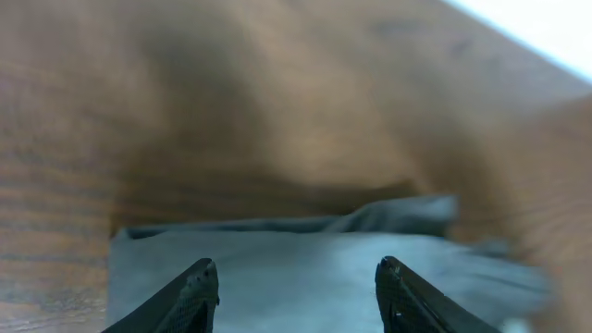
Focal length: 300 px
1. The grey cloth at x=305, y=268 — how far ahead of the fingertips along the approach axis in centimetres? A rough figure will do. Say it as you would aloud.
Nine centimetres.
